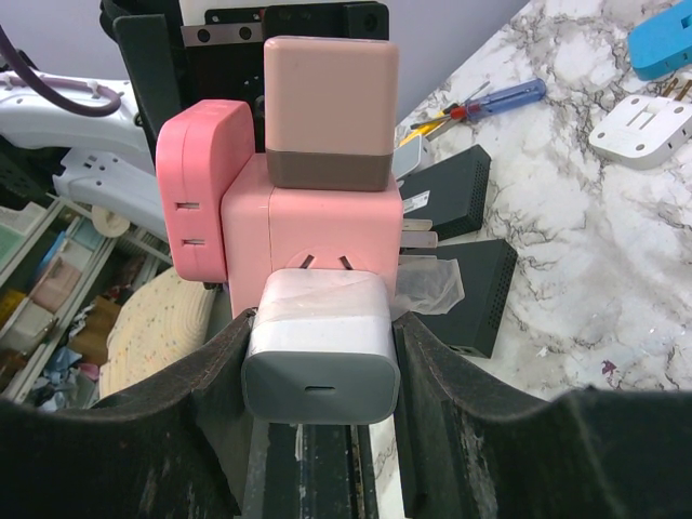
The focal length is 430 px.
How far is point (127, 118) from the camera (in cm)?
34.5
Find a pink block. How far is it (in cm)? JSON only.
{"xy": [275, 226], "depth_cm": 12.9}
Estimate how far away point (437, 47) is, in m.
0.67
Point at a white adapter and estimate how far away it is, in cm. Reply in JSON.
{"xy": [644, 130], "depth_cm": 32.5}
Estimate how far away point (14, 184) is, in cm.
44.4
